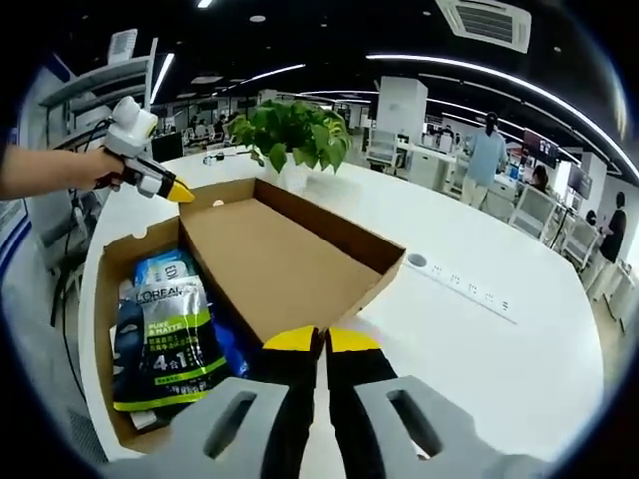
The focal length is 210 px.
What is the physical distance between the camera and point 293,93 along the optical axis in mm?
5527

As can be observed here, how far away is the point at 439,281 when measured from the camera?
330mm

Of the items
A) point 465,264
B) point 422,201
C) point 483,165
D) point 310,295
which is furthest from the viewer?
point 483,165

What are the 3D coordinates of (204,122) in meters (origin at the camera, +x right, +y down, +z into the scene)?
(-3.583, -3.503, 5.064)

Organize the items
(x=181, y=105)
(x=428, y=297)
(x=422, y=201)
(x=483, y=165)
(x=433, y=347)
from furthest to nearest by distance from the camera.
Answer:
(x=181, y=105) → (x=483, y=165) → (x=422, y=201) → (x=428, y=297) → (x=433, y=347)

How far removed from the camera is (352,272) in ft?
0.725

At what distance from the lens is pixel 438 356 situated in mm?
206

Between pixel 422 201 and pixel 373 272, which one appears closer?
pixel 373 272

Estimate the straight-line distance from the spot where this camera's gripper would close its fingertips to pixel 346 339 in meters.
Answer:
0.035

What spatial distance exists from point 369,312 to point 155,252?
352 mm

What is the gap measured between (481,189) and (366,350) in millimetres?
2710

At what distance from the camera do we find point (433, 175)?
8.393 feet

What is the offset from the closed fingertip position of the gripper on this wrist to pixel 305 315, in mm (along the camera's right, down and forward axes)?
(-25, 13, 44)

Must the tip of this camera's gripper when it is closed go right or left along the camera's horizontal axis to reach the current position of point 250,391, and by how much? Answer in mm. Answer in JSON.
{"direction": "left", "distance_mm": 35}

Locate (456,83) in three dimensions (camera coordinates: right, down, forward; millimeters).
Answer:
(3191, -3589, 3164)

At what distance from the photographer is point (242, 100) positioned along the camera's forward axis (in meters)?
5.423

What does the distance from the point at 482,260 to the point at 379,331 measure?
346mm

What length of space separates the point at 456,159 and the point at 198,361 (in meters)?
3.023

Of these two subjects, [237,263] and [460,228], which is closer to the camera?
[237,263]

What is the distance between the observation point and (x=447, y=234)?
0.487m

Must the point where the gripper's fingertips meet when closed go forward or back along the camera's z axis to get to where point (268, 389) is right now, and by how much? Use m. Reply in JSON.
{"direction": "back", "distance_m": 0.072}

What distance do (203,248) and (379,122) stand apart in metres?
5.755

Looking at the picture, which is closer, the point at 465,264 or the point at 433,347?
the point at 433,347

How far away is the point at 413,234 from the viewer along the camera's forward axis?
473 millimetres

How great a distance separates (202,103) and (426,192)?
22.759 ft

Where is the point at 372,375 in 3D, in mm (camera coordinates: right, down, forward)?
(19, 51, 63)

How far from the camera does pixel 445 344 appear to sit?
0.220 meters
